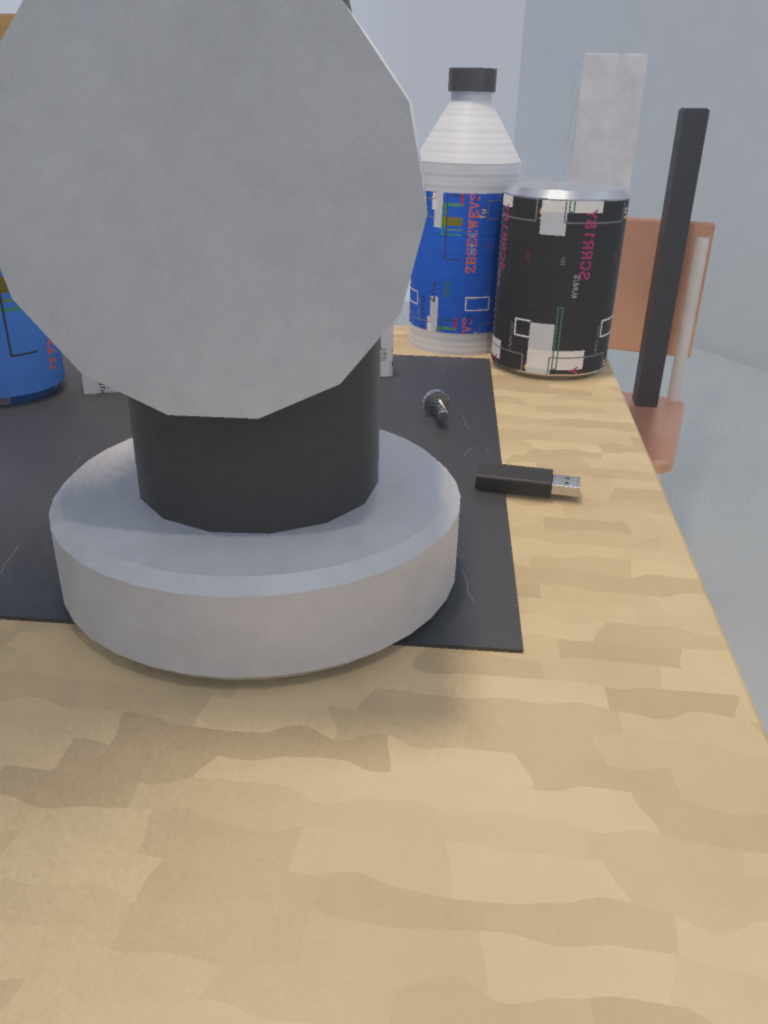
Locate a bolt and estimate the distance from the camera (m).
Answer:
(437, 404), 0.430 m

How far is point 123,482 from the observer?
275mm

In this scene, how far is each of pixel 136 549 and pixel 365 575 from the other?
6.6cm

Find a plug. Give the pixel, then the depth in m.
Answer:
[525, 481], 0.350 m

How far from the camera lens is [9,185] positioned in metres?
0.19

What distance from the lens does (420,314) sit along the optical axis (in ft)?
1.82

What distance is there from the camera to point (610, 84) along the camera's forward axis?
6.715 feet

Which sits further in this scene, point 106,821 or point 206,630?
point 206,630

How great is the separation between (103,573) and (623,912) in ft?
0.51

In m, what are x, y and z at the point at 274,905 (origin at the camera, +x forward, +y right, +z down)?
(0.173, -0.023, 0.083)

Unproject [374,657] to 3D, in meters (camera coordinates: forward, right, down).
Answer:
(0.251, -0.003, 0.045)

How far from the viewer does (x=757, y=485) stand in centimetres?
259.1

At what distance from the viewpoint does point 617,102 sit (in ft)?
6.77

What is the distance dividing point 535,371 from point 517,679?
30.0 centimetres

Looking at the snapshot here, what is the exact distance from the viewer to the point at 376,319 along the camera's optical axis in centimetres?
19.7

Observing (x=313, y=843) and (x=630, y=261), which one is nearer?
(x=313, y=843)

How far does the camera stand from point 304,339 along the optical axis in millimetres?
200

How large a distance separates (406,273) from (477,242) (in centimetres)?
35.4

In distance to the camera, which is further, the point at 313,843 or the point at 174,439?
the point at 174,439
